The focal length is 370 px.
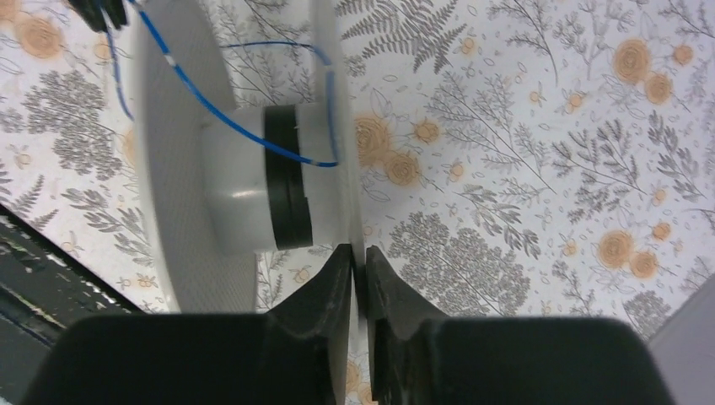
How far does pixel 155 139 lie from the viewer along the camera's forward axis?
12.5 centimetres

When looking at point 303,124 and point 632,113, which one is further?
point 632,113

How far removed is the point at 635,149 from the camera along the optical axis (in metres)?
0.36

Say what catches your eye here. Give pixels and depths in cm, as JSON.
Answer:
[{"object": "spool", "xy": [168, 253], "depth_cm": 12.7}]

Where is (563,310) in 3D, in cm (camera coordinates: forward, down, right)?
(37.2, 10.6, 20.8)

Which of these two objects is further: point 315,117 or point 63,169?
point 63,169

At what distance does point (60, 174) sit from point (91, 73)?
3.22 inches

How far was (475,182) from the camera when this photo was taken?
336 mm

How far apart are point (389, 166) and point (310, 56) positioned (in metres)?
0.11

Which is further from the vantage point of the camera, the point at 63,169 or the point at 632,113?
the point at 632,113

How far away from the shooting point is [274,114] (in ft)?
0.58

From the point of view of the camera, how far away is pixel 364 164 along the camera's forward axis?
0.32 metres

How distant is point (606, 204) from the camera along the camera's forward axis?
360 millimetres

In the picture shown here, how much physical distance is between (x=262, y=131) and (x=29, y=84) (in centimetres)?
23.2

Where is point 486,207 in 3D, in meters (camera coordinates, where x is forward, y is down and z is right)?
(0.341, 0.000, 0.117)

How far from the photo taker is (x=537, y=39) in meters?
0.32

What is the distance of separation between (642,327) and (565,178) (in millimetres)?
196

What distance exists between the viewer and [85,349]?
0.03 metres
